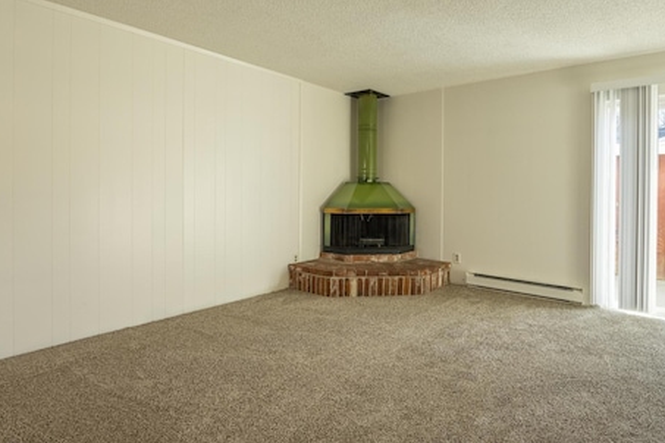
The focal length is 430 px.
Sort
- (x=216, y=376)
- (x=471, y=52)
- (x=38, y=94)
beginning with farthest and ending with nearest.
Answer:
(x=471, y=52) → (x=38, y=94) → (x=216, y=376)

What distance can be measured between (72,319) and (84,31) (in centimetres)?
207

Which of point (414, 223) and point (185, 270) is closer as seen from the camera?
point (185, 270)

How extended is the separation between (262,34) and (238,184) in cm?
151

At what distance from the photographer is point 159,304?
3.84 metres

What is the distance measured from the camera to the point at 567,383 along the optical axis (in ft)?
7.67

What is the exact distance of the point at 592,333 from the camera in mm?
3166

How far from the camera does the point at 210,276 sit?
4.21 meters

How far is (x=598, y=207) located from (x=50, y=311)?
451 centimetres

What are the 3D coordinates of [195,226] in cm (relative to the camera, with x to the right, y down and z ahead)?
(-121, 3, 407)

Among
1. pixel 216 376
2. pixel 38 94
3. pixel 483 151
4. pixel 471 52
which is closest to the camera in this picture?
pixel 216 376

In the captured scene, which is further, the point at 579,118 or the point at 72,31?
the point at 579,118

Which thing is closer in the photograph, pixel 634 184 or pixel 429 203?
pixel 634 184

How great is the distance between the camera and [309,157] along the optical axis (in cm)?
508

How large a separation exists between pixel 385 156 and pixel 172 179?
271 cm

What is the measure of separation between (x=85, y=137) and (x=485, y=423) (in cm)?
323

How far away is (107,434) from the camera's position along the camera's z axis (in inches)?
80.1

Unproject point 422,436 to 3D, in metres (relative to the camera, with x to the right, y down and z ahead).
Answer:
(0.40, 0.93, 1.89)

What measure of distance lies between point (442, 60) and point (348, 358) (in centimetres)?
282

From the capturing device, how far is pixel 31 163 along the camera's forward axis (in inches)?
121

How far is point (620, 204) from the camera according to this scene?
371cm

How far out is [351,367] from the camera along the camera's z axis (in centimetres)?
267

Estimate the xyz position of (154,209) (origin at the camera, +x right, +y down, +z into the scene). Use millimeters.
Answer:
(-1453, -119, 3764)
